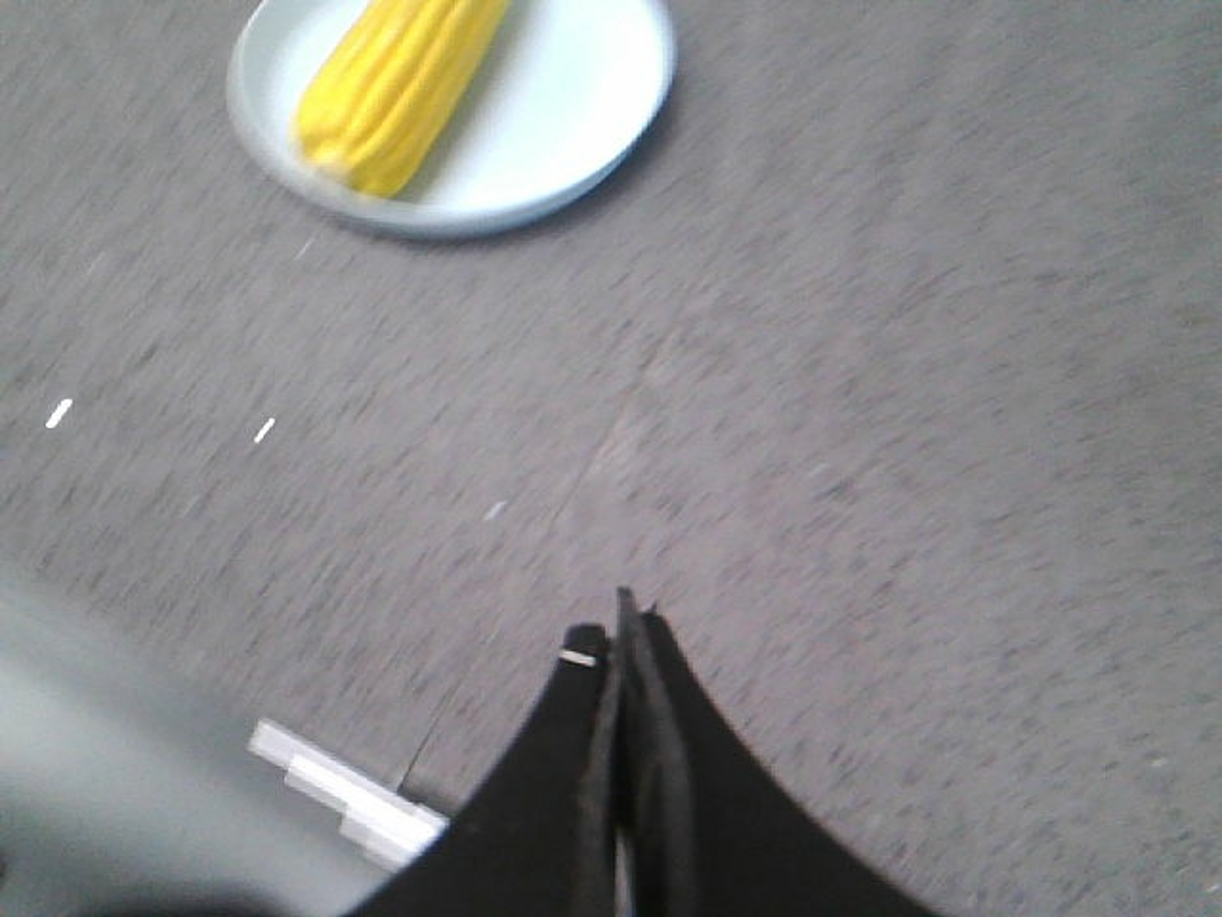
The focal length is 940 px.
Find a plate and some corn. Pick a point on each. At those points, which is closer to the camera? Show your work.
Plate: at (575, 77), depth ≈ 42.7 cm
Corn: at (384, 96), depth ≈ 35.2 cm
Compare the depths: 35.2 < 42.7
Closer to the camera: corn
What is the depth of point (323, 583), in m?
0.30
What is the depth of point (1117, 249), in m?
0.39
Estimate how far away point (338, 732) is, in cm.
27.9
